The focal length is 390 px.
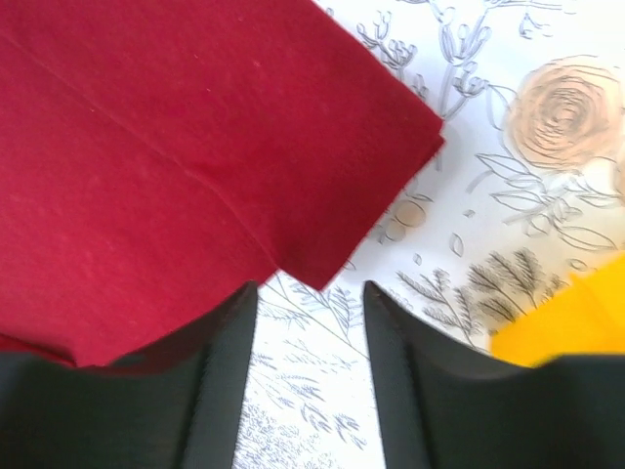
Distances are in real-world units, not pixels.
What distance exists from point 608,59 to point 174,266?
0.204 meters

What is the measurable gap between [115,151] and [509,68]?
0.571 feet

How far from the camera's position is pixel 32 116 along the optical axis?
0.191 m

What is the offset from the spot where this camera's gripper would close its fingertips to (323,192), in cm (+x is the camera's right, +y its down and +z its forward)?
(0.6, -3.8, 1.1)

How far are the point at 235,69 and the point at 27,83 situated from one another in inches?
4.38

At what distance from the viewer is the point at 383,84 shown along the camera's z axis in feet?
0.455

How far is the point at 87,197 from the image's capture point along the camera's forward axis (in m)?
0.203

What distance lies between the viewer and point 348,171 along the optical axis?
6.01 inches

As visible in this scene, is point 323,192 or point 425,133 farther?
point 323,192

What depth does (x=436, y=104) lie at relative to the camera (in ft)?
0.467

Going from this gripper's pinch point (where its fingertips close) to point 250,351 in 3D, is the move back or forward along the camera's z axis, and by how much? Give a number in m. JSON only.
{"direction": "back", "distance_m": 0.021}

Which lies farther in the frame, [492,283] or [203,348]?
[492,283]

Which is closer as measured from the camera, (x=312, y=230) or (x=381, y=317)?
(x=381, y=317)

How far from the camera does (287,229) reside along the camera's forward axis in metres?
0.174

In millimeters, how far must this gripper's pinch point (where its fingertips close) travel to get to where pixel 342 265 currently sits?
29

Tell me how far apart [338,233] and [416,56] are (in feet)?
0.243

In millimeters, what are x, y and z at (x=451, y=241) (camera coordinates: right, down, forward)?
(59, 1, 163)

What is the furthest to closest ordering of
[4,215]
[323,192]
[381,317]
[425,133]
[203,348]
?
[4,215], [323,192], [425,133], [381,317], [203,348]

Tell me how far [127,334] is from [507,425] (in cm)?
24.4

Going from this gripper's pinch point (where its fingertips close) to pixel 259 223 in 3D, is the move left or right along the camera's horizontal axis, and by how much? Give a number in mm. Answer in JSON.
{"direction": "left", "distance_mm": 23}

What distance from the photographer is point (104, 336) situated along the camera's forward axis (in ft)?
0.812

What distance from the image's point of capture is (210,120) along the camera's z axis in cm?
16.3

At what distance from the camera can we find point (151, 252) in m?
0.207

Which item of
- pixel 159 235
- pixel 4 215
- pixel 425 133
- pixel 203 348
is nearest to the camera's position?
pixel 203 348

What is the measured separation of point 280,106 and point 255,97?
0.037 ft

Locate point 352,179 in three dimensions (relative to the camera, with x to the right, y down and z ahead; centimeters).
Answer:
(1.6, -2.4, 15.3)

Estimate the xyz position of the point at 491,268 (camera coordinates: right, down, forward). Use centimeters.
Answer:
(7.6, 1.3, 16.3)
